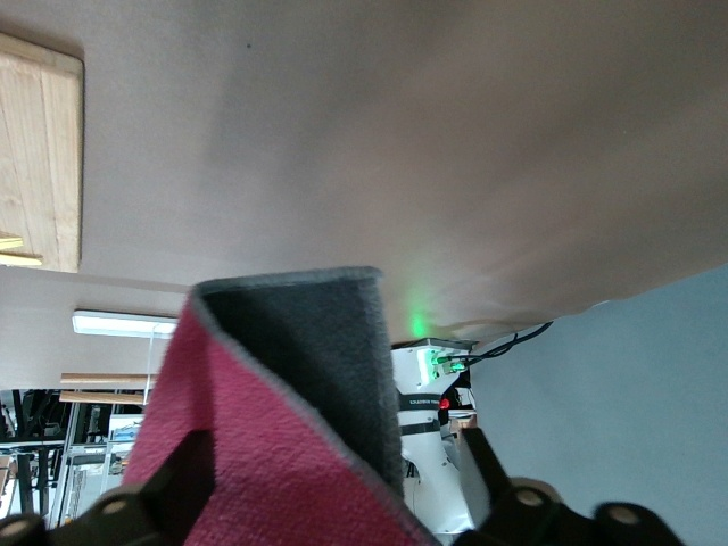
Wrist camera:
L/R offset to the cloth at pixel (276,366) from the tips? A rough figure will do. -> In the left-right direction, the cloth at pixel (276,366) is displaced from the claw by 1 inch to the left.
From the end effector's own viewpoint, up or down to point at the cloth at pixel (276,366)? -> In the camera picture, the vertical way to aim at the cloth at pixel (276,366) is up.
